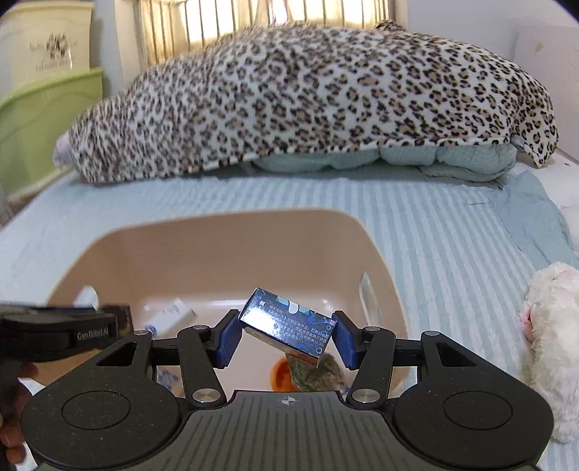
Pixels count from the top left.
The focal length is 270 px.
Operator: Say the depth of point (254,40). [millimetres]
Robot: 496 mm
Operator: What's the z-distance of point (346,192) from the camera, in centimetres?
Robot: 51.6 cm
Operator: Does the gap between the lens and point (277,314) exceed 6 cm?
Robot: yep
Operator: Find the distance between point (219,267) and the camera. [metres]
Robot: 0.300 m
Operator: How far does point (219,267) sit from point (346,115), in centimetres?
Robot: 39.7 cm
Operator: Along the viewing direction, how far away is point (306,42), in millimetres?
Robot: 464 mm
